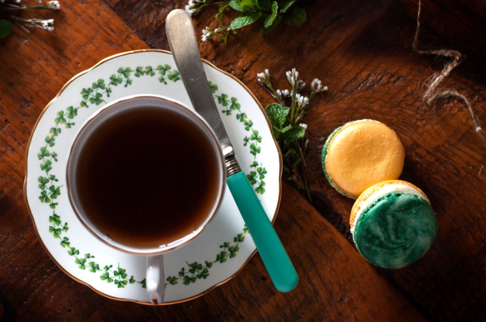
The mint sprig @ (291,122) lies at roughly 12.5in from the camera.
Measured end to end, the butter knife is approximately 6.3in.
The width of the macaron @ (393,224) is 2.0in.
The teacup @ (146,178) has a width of 3.3in.
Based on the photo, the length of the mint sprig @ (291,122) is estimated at 3.1in.
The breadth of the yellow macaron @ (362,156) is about 1.9in.
